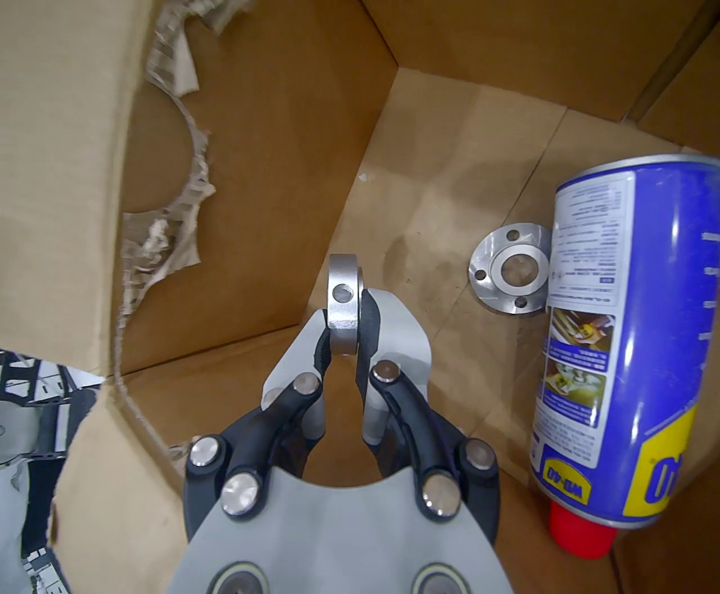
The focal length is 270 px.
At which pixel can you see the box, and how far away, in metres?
(269, 169), 0.150 metres

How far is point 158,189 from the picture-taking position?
4.38 inches

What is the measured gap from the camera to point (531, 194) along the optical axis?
6.39 inches

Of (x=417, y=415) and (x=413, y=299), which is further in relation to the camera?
(x=413, y=299)

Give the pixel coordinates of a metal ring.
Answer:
[342,305]

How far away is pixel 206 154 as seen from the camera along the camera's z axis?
0.12 metres

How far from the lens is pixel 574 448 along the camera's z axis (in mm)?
118

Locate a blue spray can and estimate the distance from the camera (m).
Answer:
(625, 360), 0.103 m

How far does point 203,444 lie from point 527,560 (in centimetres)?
17.9

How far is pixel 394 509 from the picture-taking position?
55 millimetres

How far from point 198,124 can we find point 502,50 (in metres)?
0.15

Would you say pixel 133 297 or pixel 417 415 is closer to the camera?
pixel 417 415

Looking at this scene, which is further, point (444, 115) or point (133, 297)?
point (444, 115)

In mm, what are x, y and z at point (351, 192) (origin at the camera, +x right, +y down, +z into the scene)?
(-5, -78, 218)

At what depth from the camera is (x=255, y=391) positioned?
0.580ft

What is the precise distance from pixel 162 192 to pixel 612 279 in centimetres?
19.0

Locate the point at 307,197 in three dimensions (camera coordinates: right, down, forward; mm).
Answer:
(-35, -64, 187)

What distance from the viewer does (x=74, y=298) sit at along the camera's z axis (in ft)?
0.36

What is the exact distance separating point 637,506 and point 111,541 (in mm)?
241

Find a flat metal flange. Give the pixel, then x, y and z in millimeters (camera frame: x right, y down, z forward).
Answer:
[509, 275], at (96, -9, 171)

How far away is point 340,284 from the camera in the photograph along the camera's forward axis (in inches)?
4.46
